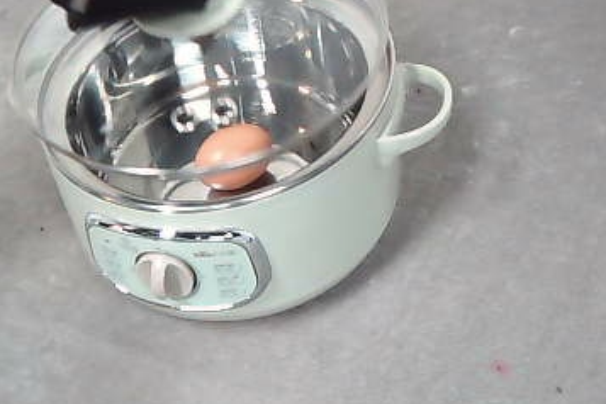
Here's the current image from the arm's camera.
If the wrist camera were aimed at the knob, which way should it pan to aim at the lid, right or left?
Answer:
right
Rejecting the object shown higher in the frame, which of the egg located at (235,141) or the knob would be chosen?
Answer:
the knob
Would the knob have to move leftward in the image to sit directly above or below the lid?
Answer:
no
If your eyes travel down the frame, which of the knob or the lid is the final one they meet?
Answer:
the knob
